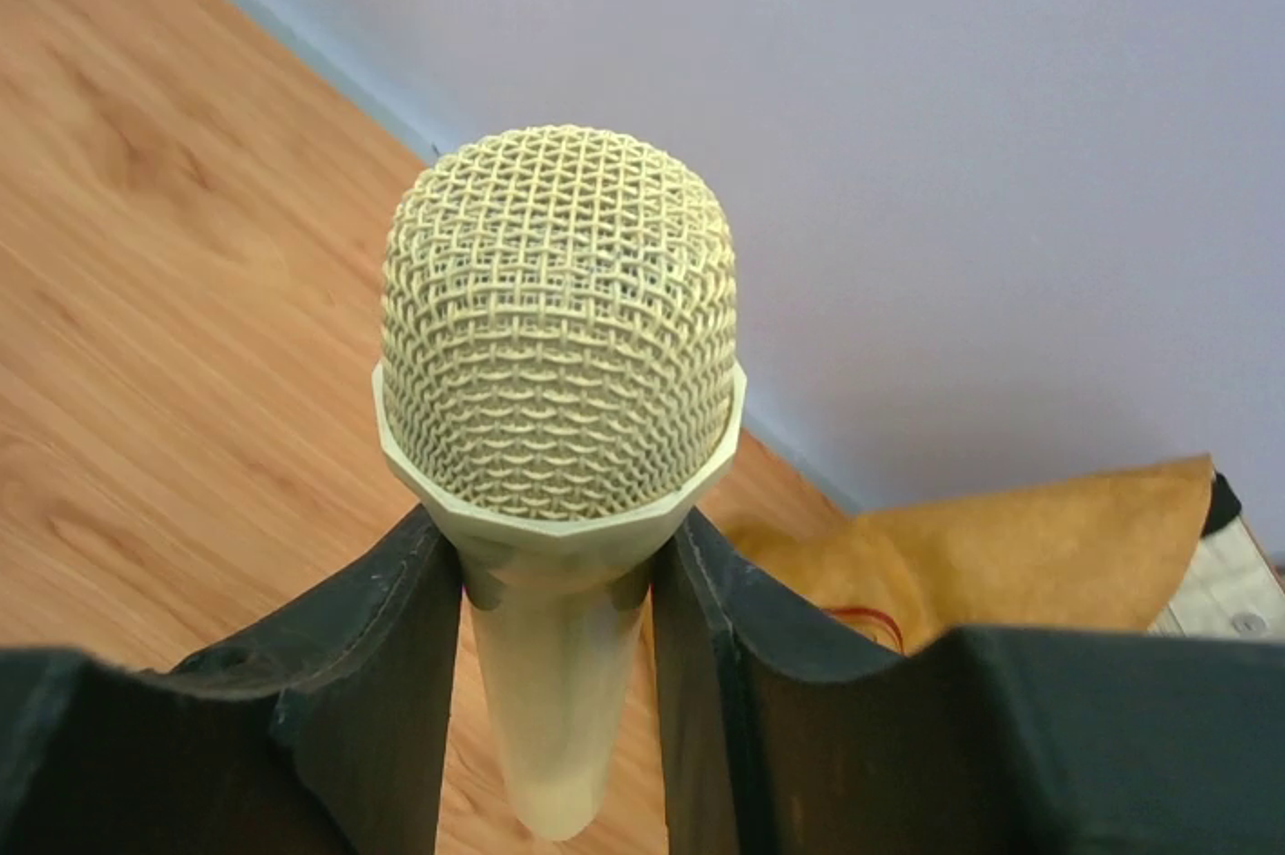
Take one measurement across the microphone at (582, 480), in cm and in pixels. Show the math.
True size ≈ 4.0 cm
Endpoints: (417, 495), (727, 467)
Size in pixels = sqrt((727 - 417)^2 + (495 - 467)^2) = 311 px
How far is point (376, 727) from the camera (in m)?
0.075
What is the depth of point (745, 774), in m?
0.064
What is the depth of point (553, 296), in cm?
8.1
